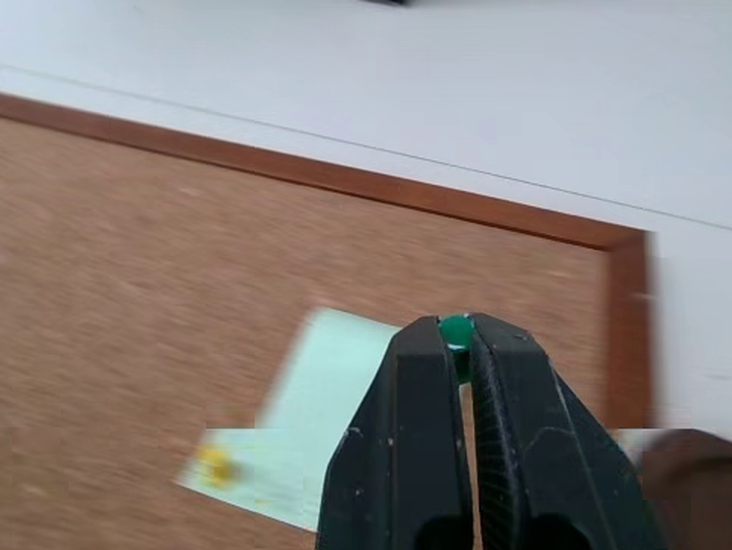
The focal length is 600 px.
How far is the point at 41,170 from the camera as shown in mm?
258

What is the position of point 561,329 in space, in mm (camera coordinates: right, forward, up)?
(68, 204, -19)

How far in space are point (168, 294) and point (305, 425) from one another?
0.07m

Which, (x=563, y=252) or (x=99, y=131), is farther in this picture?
(x=99, y=131)

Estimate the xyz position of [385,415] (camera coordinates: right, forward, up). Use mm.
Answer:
(2, 71, -17)

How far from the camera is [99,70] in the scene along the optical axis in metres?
0.35

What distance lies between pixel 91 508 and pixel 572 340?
0.15 m

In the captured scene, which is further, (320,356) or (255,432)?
(320,356)

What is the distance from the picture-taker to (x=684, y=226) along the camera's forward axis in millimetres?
271

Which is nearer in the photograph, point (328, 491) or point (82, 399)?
point (328, 491)

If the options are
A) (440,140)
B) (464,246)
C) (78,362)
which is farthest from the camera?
(440,140)

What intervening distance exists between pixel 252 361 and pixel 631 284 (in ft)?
0.46

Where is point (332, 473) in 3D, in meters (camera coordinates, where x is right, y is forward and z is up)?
(-0.004, 0.066, -0.022)

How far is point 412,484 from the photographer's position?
0.06m

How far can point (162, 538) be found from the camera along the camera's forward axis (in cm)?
14.7

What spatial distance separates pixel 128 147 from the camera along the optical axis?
275mm

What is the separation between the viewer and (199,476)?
0.521ft

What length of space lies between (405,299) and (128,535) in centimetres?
11.2

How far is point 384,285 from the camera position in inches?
8.51

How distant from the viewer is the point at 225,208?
24.5 cm

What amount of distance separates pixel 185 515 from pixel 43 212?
14.6 centimetres

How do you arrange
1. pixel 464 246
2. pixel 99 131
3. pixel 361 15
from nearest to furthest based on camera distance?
1. pixel 464 246
2. pixel 99 131
3. pixel 361 15

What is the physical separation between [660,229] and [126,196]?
0.23 m
